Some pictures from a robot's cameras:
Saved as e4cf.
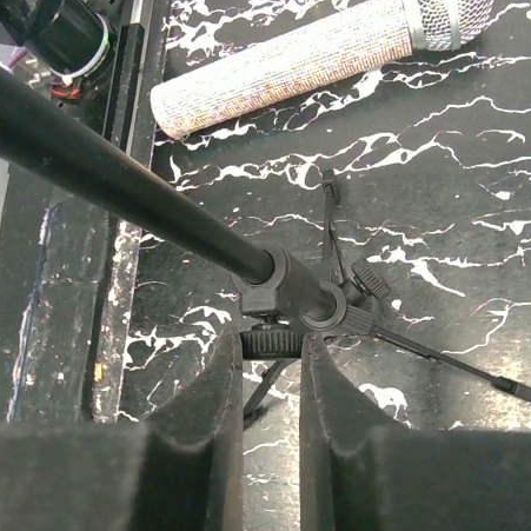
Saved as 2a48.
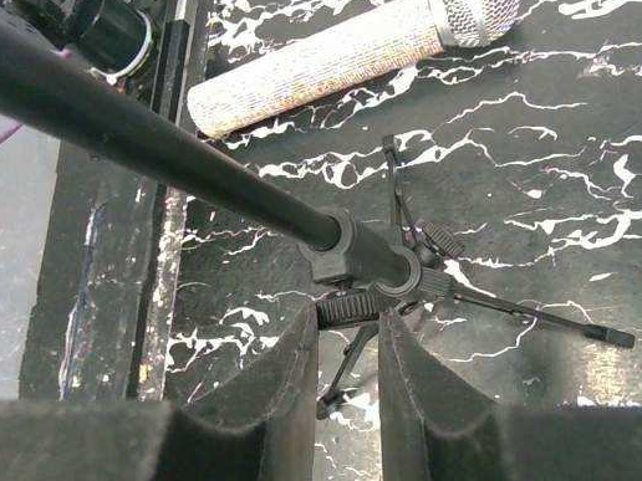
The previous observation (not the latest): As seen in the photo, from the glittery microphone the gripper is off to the left.
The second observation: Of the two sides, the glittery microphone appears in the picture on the right.
